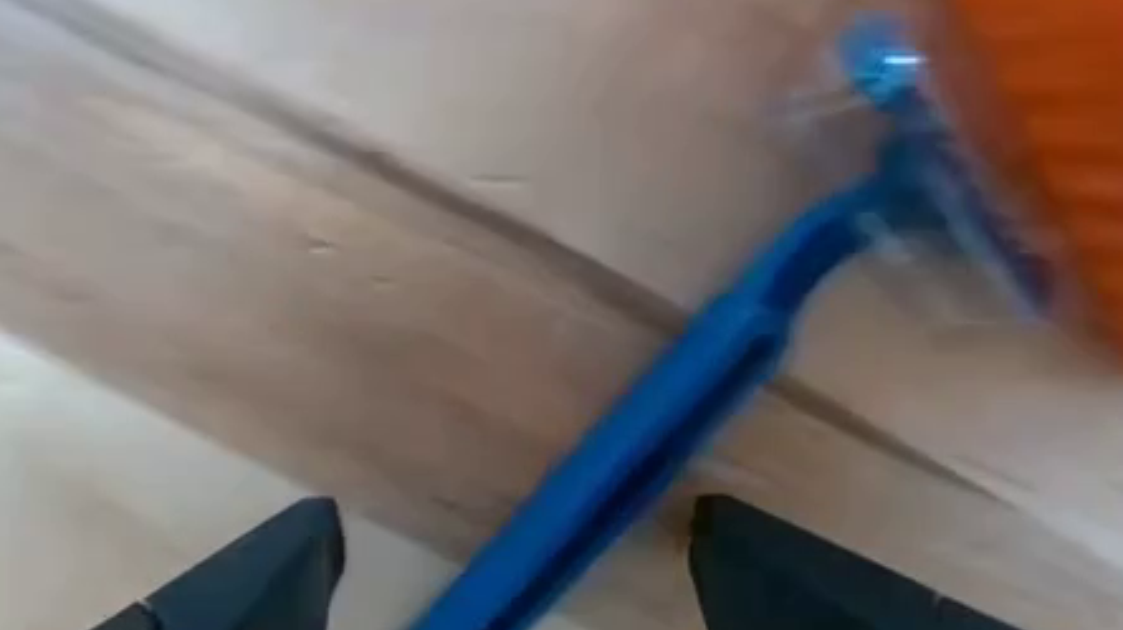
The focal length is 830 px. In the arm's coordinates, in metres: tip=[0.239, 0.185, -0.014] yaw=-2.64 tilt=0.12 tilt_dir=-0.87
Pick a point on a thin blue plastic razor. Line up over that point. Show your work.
Thin blue plastic razor: pixel (636, 476)
Going straight down, the gripper lands at: (527, 527)
Gap right in the image ≈ 0.012 m
Gap up in the image ≈ 0.009 m
Image right, in the arm's axes = (cos(yaw), sin(yaw)) = (cos(-2.64), sin(-2.64)) = (-0.877, -0.481)
Image up, in the arm's axes = (-sin(yaw), cos(yaw)) = (0.481, -0.877)
Move = gap right × image right + gap up × image up = 0.012 × (-0.877, -0.481) + 0.009 × (0.481, -0.877) = (-0.006, -0.014) m
Target = tip + move = (0.239, 0.185) + (-0.006, -0.014) = (0.233, 0.171) m
Distance to move = √((-0.006)² + (-0.014)²) = 0.015 m
Lined up already (within 0.02 m)? 0.015 < 0.02, so yes
